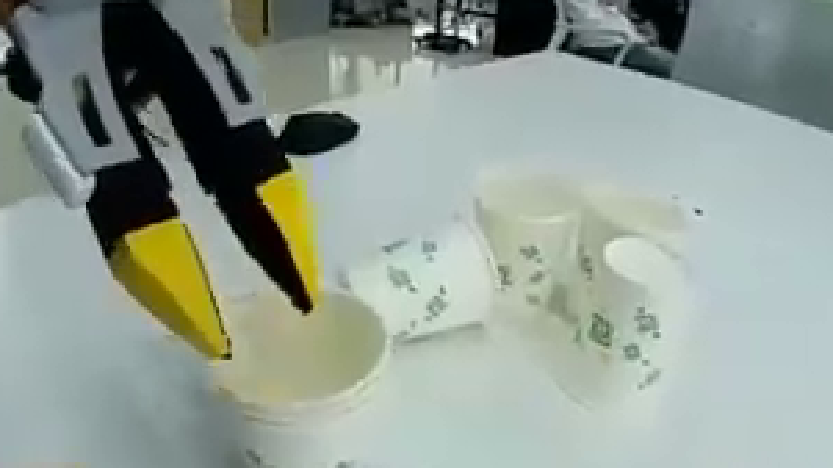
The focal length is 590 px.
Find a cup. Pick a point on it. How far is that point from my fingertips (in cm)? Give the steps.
Where the fingertips would meet: pixel (446, 448), depth ≈ 12.8 cm
Cup: pixel (430, 283), depth ≈ 33.9 cm
Ahead = object depth − fingertip depth = 33.9 − 12.8 = 21.1 cm
Right of the fingertips ≈ 0.8 cm
Down from the fingertips ≈ -1.2 cm
Distance = √(ahead² + right² + down²) = √(21.1² + 0.8² + (-1.2)²) = 21.1 cm
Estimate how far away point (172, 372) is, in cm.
32.6
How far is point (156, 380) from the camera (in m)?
0.318
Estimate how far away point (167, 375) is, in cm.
32.3
